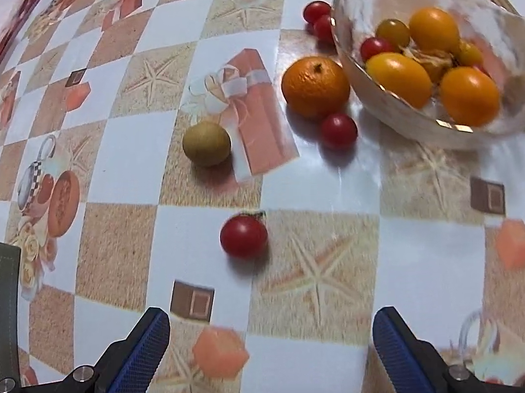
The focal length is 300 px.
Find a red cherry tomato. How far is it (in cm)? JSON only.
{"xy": [243, 235], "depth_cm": 14.1}
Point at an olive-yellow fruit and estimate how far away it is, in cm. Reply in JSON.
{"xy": [205, 142], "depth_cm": 15.1}
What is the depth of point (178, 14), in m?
0.206
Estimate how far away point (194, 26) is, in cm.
19.9
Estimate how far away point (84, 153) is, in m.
0.197
